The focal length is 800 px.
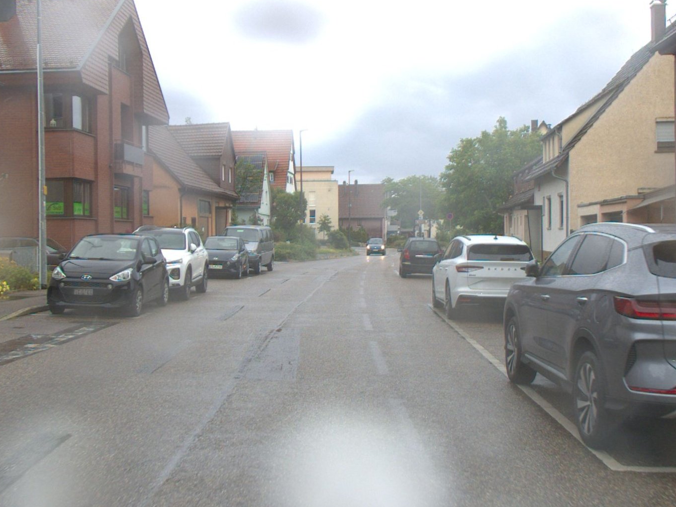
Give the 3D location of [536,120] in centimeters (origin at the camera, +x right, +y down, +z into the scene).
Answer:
(1781, -1144, 7263)

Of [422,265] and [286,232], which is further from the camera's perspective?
[286,232]

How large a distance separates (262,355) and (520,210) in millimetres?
37791

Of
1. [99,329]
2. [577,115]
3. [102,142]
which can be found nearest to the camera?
[99,329]

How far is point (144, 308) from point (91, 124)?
670 inches

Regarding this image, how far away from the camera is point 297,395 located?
26.3 feet

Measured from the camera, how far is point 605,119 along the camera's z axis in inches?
1202

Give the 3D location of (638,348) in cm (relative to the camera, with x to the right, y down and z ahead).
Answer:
(205, 62, 557)

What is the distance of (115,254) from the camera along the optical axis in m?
14.4

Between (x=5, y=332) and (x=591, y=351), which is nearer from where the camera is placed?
(x=591, y=351)

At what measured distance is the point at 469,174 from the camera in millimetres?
57768

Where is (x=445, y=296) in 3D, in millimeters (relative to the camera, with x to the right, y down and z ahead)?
(2252, 848, 16913)

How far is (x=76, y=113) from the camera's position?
33.1m

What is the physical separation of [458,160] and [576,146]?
2771 cm

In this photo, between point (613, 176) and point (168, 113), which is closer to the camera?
point (613, 176)

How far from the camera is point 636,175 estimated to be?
31.1 metres

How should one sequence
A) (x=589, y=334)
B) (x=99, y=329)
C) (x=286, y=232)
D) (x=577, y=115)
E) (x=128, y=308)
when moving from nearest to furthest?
(x=589, y=334) < (x=99, y=329) < (x=128, y=308) < (x=577, y=115) < (x=286, y=232)

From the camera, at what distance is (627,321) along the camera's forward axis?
5.75 m

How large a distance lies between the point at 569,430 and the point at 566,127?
92.8 feet

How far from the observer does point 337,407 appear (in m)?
7.57

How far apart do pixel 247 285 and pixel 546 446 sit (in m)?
19.6

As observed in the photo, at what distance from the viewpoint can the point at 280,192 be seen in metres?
77.6

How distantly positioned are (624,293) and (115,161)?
28844 mm
